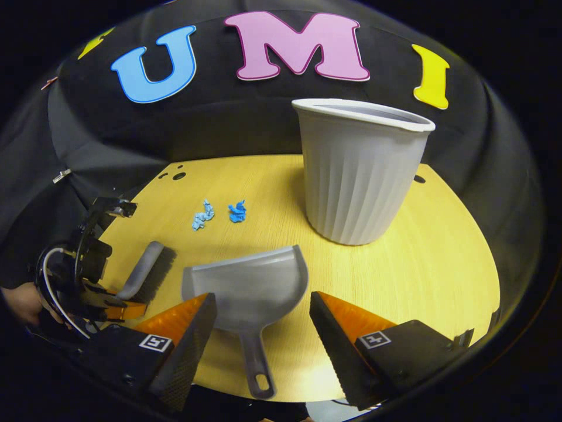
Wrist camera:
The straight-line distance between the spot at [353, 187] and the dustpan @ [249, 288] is 20.9 centimetres.
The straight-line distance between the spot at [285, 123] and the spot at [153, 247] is 47.6 centimetres.
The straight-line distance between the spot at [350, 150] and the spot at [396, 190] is 8.8 centimetres.
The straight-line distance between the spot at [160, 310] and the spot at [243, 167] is 49.2 centimetres.
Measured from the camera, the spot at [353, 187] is 21.7 centimetres away.
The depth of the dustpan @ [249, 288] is 24.7 centimetres.
